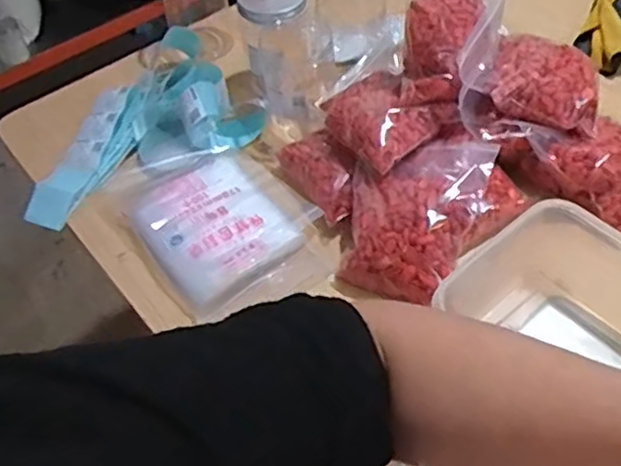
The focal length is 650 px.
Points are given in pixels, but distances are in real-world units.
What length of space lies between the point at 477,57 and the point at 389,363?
549 mm

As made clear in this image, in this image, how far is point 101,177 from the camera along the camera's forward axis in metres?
0.919

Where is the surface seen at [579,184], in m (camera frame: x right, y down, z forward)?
(0.325, -0.059, 0.776)

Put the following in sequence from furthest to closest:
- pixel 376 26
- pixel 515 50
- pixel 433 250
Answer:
pixel 376 26
pixel 515 50
pixel 433 250

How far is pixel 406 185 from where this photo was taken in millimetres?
750

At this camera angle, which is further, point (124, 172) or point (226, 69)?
point (226, 69)

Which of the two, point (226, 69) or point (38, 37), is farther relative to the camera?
point (38, 37)

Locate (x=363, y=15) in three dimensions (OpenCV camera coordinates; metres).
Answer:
(0.074, -0.305, 0.899)

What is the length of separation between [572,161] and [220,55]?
0.602 metres

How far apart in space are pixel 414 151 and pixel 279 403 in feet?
1.788

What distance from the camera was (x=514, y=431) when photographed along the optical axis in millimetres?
294

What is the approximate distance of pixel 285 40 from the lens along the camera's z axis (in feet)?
2.906

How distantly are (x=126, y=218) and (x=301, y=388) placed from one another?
1.966 ft

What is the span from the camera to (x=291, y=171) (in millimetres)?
850

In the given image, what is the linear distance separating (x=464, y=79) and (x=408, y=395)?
20.80 inches

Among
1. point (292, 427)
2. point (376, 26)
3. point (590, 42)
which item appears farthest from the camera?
point (590, 42)

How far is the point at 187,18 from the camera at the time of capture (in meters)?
1.068

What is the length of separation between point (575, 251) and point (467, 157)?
0.584 feet

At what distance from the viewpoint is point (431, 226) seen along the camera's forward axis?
71.9cm

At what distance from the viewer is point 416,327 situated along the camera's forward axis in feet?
1.127

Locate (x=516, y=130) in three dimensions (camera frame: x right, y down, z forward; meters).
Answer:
(0.254, -0.126, 0.792)

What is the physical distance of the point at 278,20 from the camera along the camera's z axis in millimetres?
882
